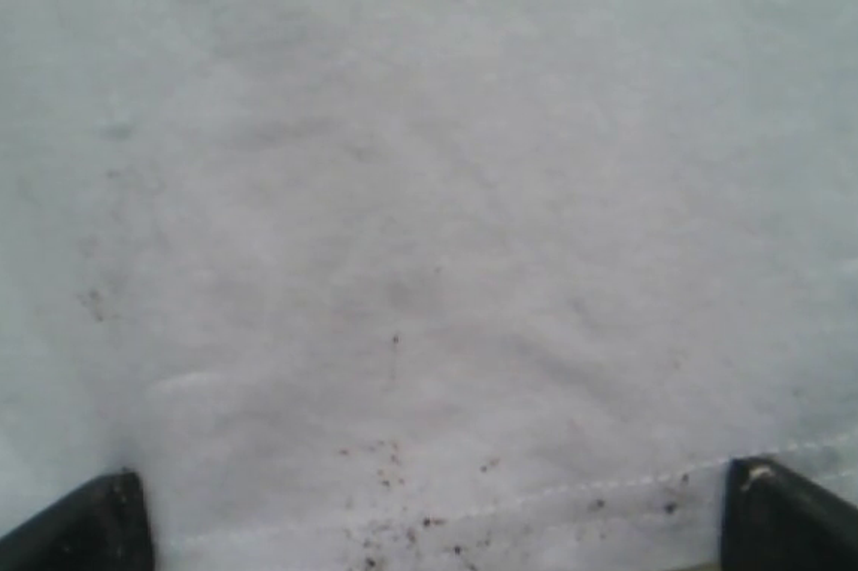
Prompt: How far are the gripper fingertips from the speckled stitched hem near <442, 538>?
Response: approx 0.6 cm

